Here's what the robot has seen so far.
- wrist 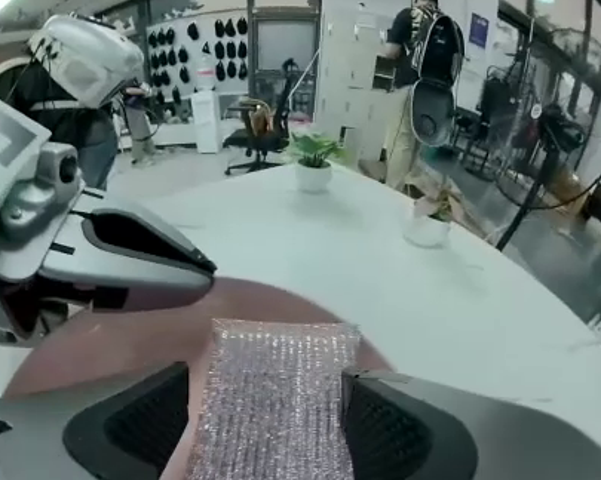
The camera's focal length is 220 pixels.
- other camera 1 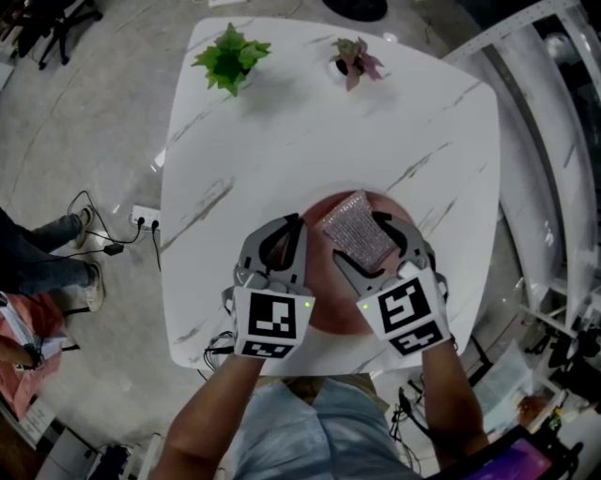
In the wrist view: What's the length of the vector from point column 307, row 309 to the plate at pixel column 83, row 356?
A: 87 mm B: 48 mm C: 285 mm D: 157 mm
D

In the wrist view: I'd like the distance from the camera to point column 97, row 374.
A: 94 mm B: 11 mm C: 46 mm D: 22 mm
A

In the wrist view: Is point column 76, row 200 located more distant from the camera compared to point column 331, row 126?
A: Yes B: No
B

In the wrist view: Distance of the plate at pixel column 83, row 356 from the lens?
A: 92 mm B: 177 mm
A

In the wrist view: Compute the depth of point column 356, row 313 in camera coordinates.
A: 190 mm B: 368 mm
A

